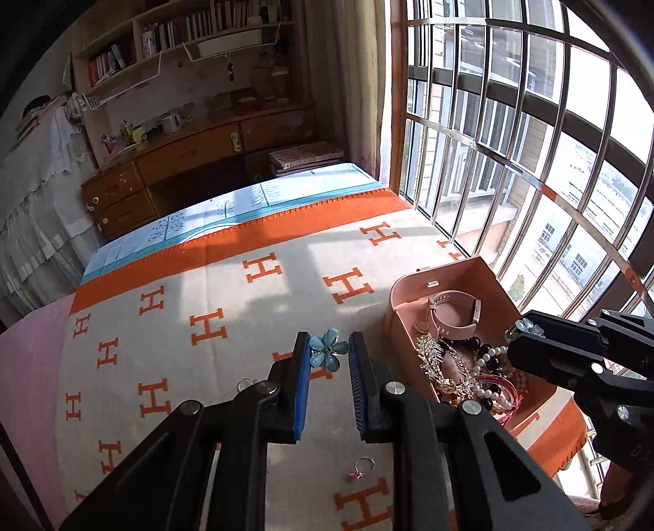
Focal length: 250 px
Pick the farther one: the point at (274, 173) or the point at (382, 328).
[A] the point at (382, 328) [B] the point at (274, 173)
B
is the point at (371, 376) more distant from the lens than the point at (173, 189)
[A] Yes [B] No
B
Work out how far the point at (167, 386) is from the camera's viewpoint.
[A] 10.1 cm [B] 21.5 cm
B
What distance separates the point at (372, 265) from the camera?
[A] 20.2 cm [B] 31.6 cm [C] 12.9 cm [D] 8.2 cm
B
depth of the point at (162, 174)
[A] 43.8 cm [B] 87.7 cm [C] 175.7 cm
B
